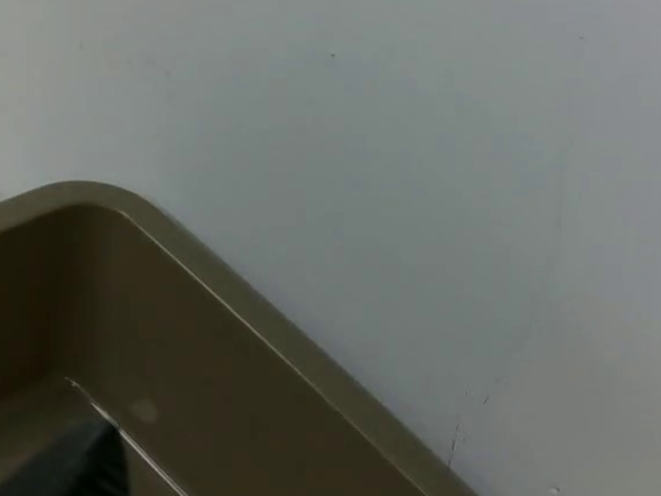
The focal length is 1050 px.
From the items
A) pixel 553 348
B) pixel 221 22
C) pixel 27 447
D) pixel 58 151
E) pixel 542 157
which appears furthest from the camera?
pixel 58 151

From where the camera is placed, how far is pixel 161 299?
44.3 centimetres

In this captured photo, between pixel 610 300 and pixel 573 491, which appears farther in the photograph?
pixel 573 491

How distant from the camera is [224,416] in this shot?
44.3cm

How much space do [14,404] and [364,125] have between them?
0.702 ft

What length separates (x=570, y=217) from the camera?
13.28 inches

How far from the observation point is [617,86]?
1.010 feet

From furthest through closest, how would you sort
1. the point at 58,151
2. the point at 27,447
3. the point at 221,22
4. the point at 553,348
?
the point at 58,151 > the point at 27,447 > the point at 221,22 > the point at 553,348

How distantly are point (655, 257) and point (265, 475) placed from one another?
0.195m

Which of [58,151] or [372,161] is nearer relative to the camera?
[372,161]

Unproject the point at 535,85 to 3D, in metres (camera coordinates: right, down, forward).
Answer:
(0.064, -0.051, 0.326)

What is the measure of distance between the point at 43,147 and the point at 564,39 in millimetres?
291

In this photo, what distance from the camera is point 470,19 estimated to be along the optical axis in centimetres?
33.1

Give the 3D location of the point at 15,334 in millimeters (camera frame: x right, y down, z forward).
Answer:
(-134, 37, 460)

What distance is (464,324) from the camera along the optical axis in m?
0.387

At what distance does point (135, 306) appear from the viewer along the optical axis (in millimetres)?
456

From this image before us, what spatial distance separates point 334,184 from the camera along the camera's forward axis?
0.400 meters

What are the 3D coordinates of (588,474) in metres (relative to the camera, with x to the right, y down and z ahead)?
(0.093, 0.081, 0.378)

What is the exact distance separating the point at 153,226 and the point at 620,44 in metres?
0.218

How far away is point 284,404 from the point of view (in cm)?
41.8

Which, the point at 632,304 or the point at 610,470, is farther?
the point at 610,470

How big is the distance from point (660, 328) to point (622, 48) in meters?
0.092

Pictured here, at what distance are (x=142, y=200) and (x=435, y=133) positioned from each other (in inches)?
6.04
